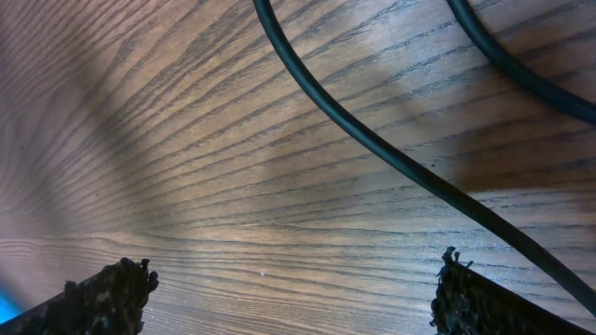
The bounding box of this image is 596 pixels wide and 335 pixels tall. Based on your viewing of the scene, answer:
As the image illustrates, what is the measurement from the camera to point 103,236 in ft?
0.89

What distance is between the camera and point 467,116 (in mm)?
104

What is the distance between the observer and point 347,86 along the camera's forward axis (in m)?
0.12

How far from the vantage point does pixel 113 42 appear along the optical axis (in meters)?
0.17

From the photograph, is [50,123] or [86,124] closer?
[86,124]

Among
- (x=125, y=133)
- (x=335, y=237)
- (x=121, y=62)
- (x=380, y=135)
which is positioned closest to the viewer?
(x=380, y=135)

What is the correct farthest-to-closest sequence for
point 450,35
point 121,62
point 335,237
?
point 121,62
point 335,237
point 450,35

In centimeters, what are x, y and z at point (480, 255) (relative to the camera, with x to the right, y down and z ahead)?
(7.4, 3.6, 11.9)

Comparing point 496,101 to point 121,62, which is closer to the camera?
point 496,101

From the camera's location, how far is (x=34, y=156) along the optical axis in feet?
0.91

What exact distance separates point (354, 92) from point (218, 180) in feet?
0.31

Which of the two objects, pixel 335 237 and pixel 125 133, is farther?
pixel 125 133

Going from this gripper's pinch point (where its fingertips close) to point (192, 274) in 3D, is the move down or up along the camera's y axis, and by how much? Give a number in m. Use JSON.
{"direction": "down", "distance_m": 0.047}

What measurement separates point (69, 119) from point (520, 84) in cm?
27.2

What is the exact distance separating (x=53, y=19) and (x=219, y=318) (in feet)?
0.77

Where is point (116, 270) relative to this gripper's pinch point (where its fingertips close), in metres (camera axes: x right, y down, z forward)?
(-0.047, -0.007, -0.016)

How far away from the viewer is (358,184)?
0.436 feet

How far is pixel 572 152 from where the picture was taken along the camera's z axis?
94 mm

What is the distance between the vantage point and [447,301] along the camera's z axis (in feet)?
0.30

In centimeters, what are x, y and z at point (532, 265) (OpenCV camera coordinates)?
(8.9, 3.7, 11.2)

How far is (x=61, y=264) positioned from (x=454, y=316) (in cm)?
42.3

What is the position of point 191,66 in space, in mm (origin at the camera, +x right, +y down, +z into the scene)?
(-52, -50, 151)

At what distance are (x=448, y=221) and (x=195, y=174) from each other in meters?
0.14

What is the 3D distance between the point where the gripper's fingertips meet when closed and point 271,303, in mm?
114

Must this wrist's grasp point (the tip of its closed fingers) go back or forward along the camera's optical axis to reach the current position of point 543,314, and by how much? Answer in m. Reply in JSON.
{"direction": "back", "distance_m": 0.032}

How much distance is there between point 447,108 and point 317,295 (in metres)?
0.12

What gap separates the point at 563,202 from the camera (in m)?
0.10
